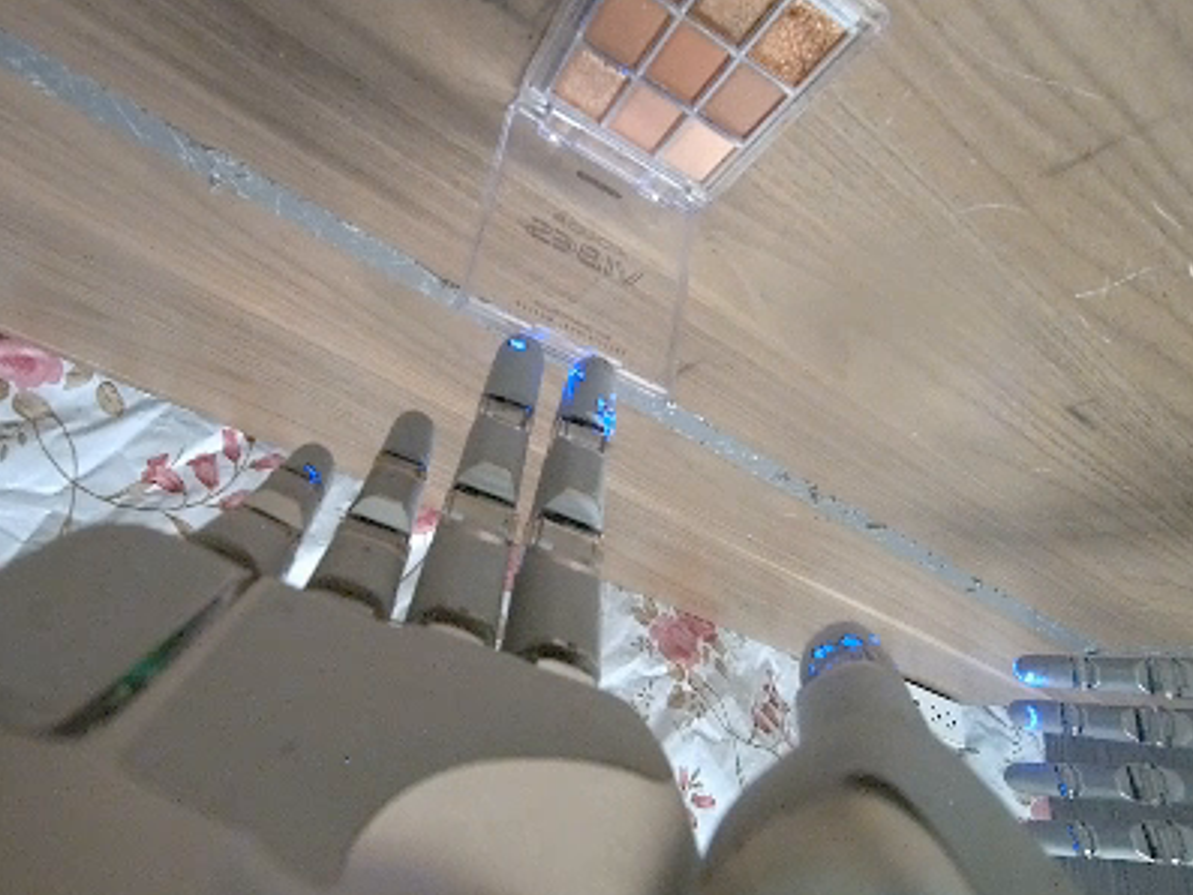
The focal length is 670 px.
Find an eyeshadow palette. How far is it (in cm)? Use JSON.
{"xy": [713, 22], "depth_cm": 17.2}
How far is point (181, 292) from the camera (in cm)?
34.6
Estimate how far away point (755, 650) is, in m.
0.730
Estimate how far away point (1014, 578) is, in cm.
44.9
